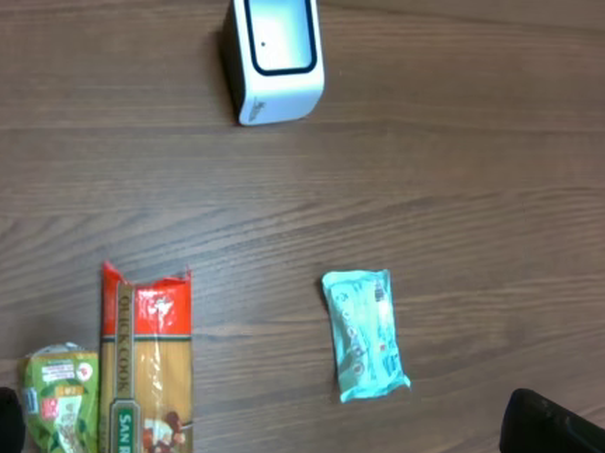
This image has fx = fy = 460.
The estimate for the length of the packet near column 357, row 289 is 0.132 m.
Along the camera's viewing axis, the packet near column 357, row 289 is 0.487 m out.
